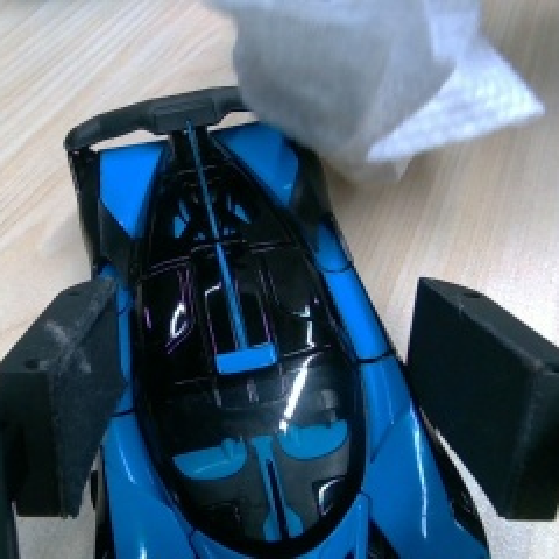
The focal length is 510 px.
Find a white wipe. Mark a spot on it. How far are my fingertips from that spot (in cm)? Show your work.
Where the fingertips would meet: at (264, 313), depth ≈ 11.4 cm
White wipe: at (376, 75), depth ≈ 10.9 cm
Ahead = object depth − fingertip depth = 10.9 − 11.4 = -0.5 cm
Right of the fingertips ≈ 2.4 cm
Down from the fingertips ≈ -5.2 cm
Distance = √(ahead² + right² + down²) = √((-0.5)² + 2.4² + (-5.2)²) = 5.7 cm
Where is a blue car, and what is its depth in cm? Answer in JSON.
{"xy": [273, 460], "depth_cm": 9.3}
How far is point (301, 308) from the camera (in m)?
0.11
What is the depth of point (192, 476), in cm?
9.3
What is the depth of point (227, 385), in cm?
9.9
